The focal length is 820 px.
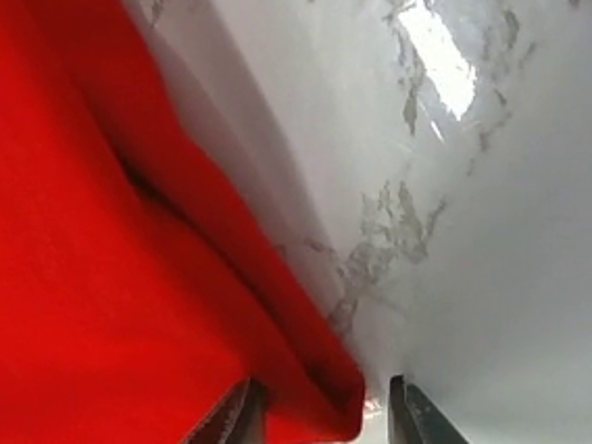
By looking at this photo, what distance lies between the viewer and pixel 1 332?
17.8cm

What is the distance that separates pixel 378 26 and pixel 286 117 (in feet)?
0.07

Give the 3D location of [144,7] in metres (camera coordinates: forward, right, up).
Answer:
(0.138, -0.025, 0.035)

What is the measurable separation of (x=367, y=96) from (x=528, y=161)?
26 millimetres

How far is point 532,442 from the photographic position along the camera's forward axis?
0.14 m

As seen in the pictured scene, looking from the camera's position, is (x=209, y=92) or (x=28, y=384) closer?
(x=209, y=92)

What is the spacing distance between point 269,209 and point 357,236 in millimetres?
17

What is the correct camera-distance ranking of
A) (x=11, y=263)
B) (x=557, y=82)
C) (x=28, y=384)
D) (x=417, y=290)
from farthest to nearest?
(x=28, y=384) > (x=11, y=263) > (x=417, y=290) > (x=557, y=82)

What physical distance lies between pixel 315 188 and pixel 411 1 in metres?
0.04

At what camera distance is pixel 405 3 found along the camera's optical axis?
0.384 feet

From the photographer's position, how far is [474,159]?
12.2cm

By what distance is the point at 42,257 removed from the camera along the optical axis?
15.8 cm

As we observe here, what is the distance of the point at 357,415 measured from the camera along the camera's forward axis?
0.15 meters

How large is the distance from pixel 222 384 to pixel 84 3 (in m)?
0.07

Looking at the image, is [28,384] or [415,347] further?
[28,384]

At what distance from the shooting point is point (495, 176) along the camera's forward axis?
4.78 inches

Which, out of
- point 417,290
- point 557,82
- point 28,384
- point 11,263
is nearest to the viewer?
point 557,82

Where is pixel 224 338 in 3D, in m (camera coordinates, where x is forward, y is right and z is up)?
(0.146, -0.013, -0.021)

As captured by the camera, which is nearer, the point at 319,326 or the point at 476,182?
the point at 476,182

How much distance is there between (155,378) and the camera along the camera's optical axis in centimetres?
16.3

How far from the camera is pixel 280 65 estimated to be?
5.15 inches

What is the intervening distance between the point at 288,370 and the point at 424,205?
0.131 feet

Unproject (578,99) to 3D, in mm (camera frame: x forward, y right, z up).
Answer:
(111, 39, 17)
